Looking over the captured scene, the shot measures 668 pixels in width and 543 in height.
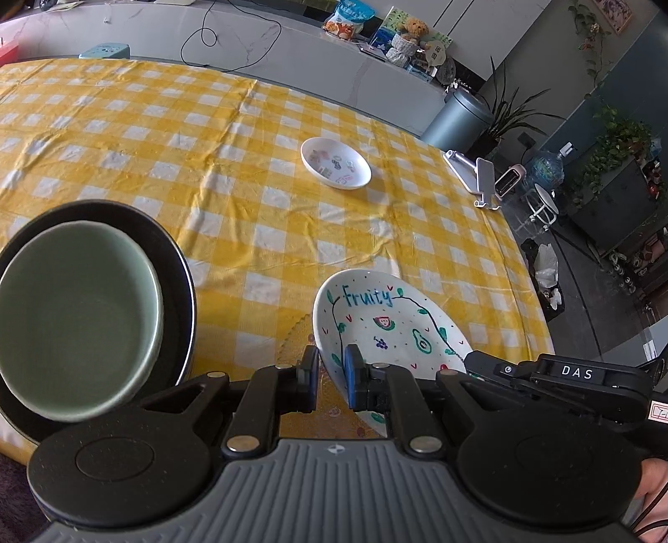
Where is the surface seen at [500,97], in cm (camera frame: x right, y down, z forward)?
(104.4, -114.4, 151.5)

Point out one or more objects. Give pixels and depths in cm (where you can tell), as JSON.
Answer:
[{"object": "phone stand", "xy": [472, 173]}, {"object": "dark plate", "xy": [179, 271], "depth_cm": 13.5}, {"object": "grey bin", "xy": [457, 120], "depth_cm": 132.0}, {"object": "green bowl", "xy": [74, 318], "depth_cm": 13.3}, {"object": "small white sticker bowl", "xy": [336, 163], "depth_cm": 39.8}]

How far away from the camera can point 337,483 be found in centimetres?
4.9

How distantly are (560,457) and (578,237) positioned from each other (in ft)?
10.607

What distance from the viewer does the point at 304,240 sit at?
1.013 feet

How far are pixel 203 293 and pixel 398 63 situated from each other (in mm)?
1641

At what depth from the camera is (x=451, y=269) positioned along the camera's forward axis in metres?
0.388

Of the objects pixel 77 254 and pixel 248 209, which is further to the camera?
pixel 248 209

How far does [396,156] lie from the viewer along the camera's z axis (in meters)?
0.489

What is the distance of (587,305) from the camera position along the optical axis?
66.11 inches

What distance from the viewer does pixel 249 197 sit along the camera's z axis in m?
0.308

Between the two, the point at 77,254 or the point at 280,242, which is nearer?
the point at 77,254

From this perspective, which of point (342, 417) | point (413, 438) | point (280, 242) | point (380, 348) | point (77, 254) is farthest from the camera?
point (280, 242)

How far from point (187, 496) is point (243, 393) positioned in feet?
0.157

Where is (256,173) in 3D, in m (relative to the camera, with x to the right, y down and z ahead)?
(-0.088, -0.119, 0.331)

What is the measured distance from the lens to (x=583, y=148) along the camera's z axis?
1775mm

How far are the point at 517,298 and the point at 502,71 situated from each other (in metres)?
1.817

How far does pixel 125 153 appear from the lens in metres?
0.266
